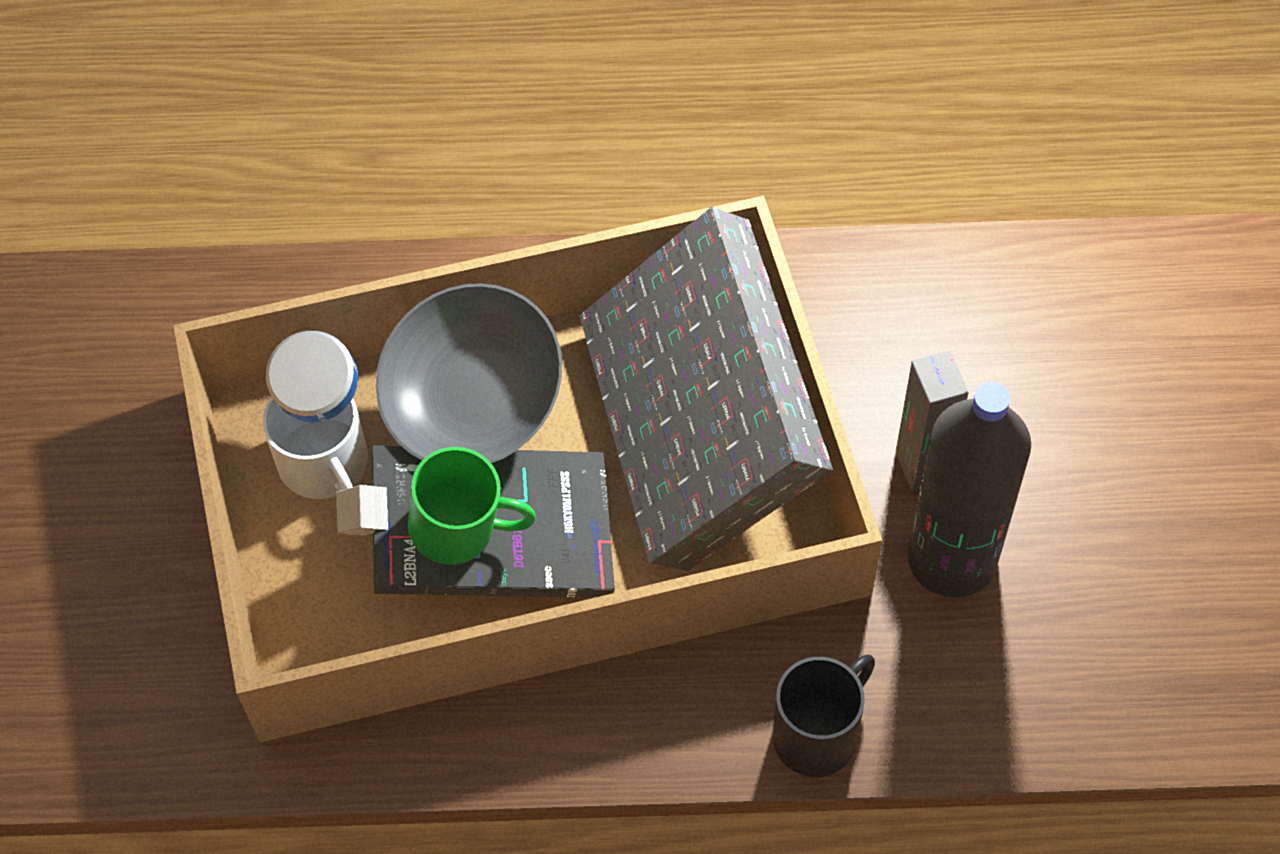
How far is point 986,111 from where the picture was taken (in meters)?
3.279

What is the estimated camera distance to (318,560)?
82.71 inches

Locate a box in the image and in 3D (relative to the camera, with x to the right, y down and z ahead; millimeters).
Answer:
[924, 407], at (265, -18, 1997)

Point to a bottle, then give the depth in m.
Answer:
(968, 493), 1.887 m

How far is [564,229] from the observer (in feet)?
10.453

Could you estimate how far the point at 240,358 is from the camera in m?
2.160

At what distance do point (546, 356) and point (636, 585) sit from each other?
0.784ft

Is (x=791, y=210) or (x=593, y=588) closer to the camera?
(x=593, y=588)

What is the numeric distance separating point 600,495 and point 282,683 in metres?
0.367

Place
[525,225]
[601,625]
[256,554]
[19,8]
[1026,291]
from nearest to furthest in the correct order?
[601,625], [256,554], [1026,291], [525,225], [19,8]

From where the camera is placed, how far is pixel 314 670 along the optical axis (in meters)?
1.917

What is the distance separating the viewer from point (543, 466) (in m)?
2.092

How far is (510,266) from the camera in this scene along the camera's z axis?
213.9 centimetres

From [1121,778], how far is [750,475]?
17.42 inches

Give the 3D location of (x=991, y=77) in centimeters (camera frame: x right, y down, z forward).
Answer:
(54.3, -54.0, 331.1)

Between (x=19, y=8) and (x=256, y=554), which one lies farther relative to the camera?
(x=19, y=8)

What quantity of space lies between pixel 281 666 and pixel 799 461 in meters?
0.535

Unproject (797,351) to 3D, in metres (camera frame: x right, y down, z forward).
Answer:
(0.156, -0.075, 2.117)

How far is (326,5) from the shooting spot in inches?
134.07
